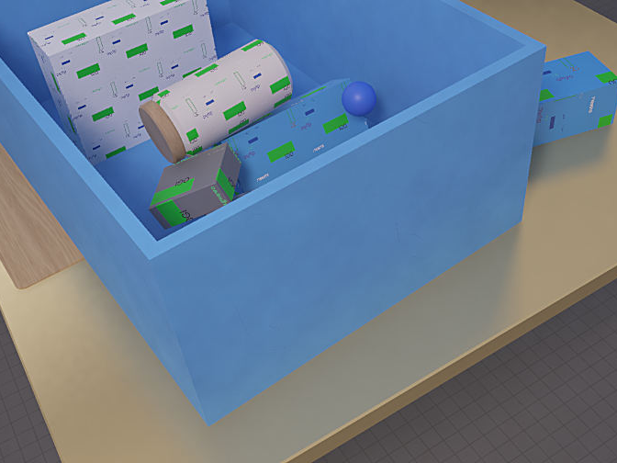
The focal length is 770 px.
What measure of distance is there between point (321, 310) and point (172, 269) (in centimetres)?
18.6

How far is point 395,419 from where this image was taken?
1563 mm

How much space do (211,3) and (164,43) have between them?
0.250 meters

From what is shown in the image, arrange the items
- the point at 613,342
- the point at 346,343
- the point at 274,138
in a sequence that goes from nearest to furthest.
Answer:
the point at 346,343
the point at 274,138
the point at 613,342

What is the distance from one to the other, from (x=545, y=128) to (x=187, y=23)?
0.447 m

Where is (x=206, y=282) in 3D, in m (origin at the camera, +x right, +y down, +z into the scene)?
(-0.077, 0.039, 0.585)

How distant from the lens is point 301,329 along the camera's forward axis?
2.282 ft

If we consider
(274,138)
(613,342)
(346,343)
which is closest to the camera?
(346,343)

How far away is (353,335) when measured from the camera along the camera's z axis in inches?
29.44

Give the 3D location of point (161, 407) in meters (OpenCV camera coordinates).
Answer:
(-0.135, 0.161, 0.712)

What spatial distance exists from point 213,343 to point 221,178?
0.185 meters

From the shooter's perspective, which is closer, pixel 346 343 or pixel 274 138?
pixel 346 343

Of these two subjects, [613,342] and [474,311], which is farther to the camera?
[613,342]

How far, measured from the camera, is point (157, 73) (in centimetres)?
94.7

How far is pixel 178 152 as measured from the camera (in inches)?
30.86

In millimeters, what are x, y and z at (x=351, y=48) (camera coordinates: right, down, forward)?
(52, -224, 936)

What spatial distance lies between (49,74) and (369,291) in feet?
1.514

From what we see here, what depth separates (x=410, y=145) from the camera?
642 mm

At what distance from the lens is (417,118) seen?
2.060 ft

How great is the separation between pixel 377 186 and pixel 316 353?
183 mm

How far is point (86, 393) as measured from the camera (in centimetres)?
73.1

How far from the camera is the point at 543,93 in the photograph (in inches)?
35.03

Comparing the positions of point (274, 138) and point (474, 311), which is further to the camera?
point (274, 138)
